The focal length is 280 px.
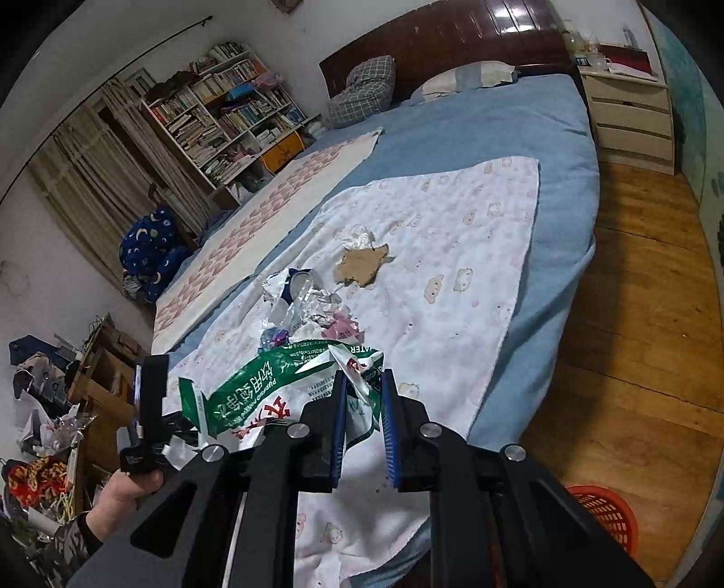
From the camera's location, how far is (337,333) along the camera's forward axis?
11.90 inches

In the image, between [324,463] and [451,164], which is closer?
[324,463]

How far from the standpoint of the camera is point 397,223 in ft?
1.539

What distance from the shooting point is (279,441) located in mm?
75

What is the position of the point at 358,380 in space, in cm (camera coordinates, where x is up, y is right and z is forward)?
(-3.2, -0.2, 12.4)

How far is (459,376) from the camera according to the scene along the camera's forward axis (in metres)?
0.217

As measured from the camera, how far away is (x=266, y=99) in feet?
6.404

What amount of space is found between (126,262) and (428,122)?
1.951 m

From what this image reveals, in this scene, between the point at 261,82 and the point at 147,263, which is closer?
the point at 147,263

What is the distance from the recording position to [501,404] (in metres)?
0.203

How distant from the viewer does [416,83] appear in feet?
4.248

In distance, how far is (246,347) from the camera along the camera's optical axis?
44.4 cm

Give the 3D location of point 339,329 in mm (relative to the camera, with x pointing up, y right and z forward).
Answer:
(-20, -24, 304)

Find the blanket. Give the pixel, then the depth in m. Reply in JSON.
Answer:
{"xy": [475, 272], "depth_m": 0.278}

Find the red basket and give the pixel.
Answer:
[606,511]

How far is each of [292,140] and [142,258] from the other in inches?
59.69

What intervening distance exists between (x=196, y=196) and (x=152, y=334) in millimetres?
1347

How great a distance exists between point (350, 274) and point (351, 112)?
1557 millimetres

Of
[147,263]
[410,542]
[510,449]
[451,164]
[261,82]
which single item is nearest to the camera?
[510,449]
